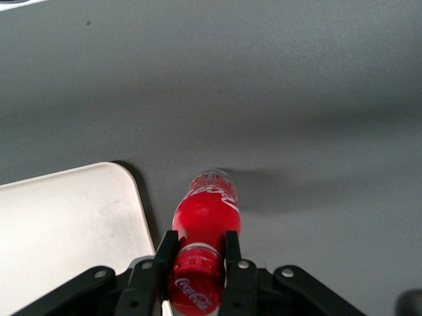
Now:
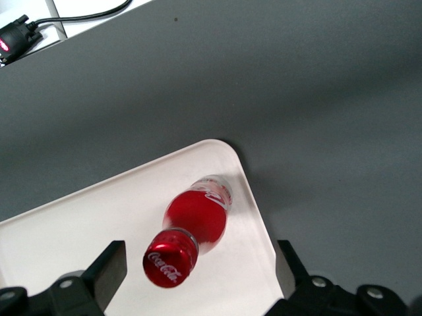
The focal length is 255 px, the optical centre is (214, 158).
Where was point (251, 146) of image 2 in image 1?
[153, 174]
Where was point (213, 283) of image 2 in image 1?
hidden
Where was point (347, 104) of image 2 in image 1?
[255, 146]
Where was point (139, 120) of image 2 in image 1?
[40, 127]
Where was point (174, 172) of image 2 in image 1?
[72, 188]
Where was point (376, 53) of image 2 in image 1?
[293, 99]
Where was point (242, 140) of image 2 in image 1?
[144, 166]
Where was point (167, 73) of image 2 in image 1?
[74, 82]
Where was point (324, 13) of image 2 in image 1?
[247, 46]
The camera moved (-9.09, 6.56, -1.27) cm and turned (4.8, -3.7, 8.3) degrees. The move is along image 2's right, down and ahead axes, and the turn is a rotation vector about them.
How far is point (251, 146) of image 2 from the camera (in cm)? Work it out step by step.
Match in image 1: (153, 174)
Lens distortion: small
Without the rotation = (153, 174) rotated by (-4.8, 3.7, -8.3) degrees = (174, 203)
Parallax in x = 174 - 251 = -77 px
Pixels from centre = 174 - 214 = -40 px
Depth = (focal length * move right - pixels from centre * move ahead) / parallax = (255 * (-9.09) - (-40) * (-1.27)) / (-77) = (-2317.95 - 50.8) / (-77) = -2368.75 / (-77) = 30.8 cm
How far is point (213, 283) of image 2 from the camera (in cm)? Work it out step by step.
Match in image 1: hidden, so can't triangulate
Estimated depth: about 31.8 cm
